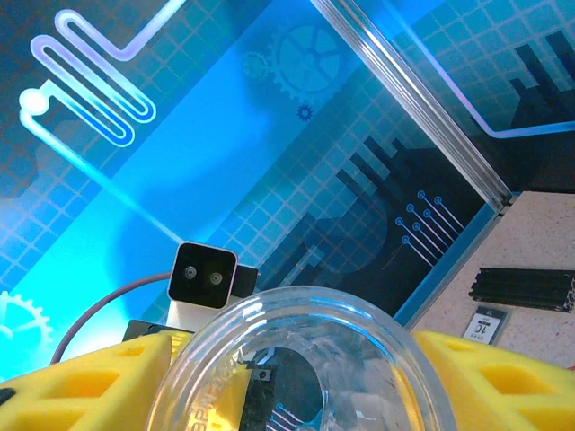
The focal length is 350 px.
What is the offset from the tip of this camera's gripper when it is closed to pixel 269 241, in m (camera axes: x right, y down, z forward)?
(-0.039, 0.009, 0.575)

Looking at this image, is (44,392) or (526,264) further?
(526,264)

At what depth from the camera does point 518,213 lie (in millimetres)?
672

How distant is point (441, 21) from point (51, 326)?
79.7 cm

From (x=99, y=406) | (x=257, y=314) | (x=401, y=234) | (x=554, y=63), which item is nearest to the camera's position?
(x=99, y=406)

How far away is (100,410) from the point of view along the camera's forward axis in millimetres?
60

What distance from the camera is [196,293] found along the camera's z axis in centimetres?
24.0

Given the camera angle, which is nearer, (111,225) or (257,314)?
(257,314)

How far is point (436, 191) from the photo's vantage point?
744mm

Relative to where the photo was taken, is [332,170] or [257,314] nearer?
[257,314]

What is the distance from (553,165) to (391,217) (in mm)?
290

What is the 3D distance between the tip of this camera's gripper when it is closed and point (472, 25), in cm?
56.7

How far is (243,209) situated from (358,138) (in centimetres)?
26.2

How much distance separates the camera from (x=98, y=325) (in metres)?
0.592

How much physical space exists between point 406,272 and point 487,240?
0.170 meters

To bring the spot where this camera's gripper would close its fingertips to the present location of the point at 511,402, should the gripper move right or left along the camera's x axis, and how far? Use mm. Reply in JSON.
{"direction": "right", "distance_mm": 36}

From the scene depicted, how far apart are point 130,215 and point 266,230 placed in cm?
23.9

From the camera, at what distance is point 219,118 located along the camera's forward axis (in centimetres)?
61.7

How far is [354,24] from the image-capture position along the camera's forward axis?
0.629 metres

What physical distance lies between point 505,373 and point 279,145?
0.606 metres

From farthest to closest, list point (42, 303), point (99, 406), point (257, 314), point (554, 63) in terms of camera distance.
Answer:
point (42, 303), point (554, 63), point (257, 314), point (99, 406)

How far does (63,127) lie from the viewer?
0.558m

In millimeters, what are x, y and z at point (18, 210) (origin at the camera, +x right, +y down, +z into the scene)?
(-434, -14, 559)

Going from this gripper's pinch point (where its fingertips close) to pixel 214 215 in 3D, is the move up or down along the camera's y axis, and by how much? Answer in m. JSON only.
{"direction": "up", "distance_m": 0.042}

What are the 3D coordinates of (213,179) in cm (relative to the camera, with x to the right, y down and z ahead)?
(-13.4, -7.1, 62.7)

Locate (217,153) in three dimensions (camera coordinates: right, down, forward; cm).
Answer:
(-12.6, -11.7, 62.4)

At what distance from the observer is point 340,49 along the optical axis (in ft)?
2.147
